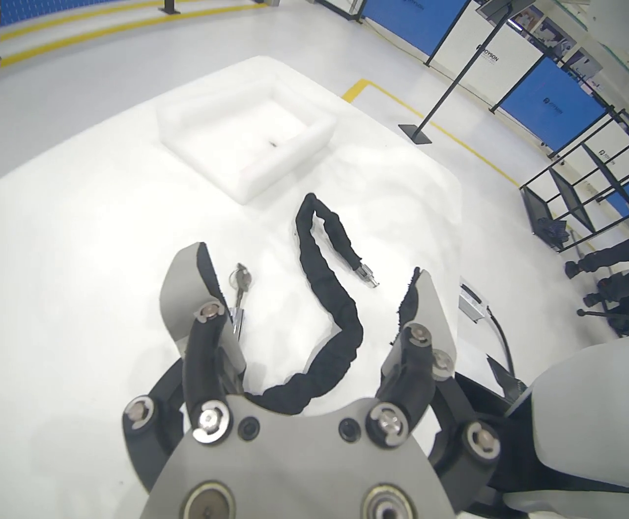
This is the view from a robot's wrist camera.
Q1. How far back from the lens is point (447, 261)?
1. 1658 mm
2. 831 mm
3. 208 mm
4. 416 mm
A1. 4

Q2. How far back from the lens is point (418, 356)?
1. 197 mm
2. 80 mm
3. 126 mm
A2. 2

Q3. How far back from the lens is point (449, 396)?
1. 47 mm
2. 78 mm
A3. 2

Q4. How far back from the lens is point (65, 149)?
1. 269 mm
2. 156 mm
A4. 1

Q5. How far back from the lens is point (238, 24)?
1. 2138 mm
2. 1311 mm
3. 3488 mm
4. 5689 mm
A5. 1

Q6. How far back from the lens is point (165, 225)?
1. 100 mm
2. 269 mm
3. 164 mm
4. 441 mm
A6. 2

